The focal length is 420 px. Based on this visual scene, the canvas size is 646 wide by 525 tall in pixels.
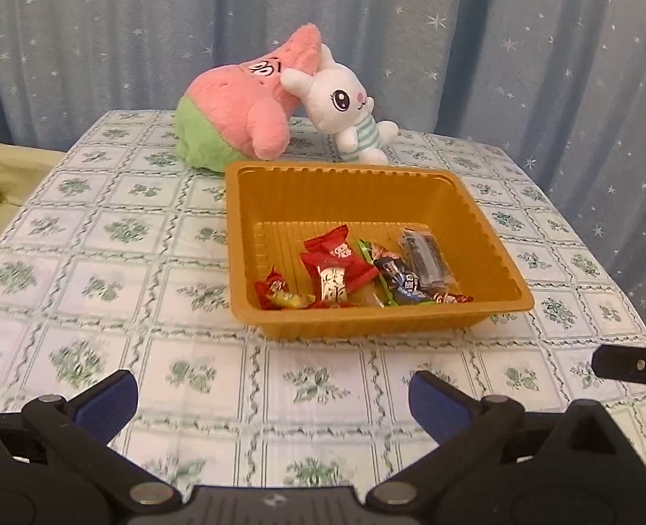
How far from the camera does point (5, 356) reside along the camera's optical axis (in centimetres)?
27.6

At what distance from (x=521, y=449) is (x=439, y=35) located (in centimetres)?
73.9

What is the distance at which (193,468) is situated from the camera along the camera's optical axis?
256 millimetres

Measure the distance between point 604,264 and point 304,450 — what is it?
982 millimetres

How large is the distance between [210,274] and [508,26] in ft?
2.44

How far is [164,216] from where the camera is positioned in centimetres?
45.4

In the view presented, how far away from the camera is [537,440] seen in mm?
85

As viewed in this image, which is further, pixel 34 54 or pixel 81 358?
pixel 34 54

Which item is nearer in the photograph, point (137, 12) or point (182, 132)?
point (182, 132)

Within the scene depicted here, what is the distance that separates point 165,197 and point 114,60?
587 mm

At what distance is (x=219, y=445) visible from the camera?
0.27m

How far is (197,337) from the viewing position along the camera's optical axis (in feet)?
1.12

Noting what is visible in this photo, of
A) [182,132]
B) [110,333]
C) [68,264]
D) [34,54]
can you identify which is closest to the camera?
[110,333]

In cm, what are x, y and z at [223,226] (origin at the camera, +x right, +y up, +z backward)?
(-11.2, 4.1, -45.7)

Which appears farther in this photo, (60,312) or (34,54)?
(34,54)

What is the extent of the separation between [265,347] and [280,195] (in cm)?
18.0

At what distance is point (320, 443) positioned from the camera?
28.9cm

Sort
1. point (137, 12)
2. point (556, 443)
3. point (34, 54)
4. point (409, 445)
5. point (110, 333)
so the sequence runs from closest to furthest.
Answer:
point (556, 443), point (409, 445), point (110, 333), point (137, 12), point (34, 54)

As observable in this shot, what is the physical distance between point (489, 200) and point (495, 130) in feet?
1.01

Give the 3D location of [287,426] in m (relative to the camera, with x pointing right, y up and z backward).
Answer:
(-0.025, -0.124, -0.296)

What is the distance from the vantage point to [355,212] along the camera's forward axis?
0.48 metres

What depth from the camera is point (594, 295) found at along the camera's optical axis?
0.48 m

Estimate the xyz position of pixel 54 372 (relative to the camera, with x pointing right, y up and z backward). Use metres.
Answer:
(-0.219, -0.091, -0.282)
